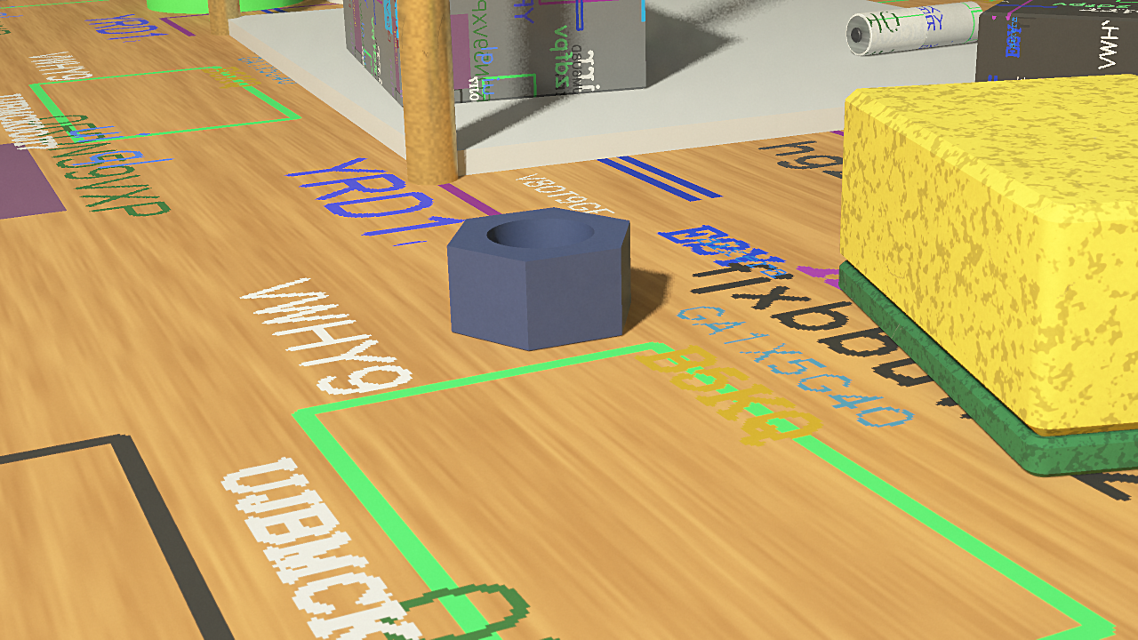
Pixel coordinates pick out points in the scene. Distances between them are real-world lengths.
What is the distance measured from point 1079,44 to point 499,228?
18.5 centimetres

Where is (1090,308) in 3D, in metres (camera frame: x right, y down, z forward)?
(0.072, -0.002, 0.211)

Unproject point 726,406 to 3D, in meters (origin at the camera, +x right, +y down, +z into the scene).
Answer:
(0.026, 0.014, 0.248)

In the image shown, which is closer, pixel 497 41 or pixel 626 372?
pixel 626 372

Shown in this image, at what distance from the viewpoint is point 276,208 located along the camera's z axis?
14.74 inches

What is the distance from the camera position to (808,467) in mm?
225

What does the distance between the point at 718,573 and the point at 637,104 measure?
0.273 m

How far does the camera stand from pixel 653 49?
21.46 inches

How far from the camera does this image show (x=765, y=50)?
1.762 feet

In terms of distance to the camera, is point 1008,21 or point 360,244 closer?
point 360,244

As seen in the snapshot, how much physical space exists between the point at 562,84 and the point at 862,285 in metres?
0.198

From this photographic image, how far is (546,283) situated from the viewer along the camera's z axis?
0.890 ft

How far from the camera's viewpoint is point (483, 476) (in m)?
0.225

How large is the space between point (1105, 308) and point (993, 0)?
516 millimetres

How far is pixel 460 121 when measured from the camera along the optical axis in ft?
1.426

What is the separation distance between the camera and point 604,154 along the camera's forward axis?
41.5 centimetres

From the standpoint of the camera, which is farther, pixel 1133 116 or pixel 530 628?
pixel 1133 116
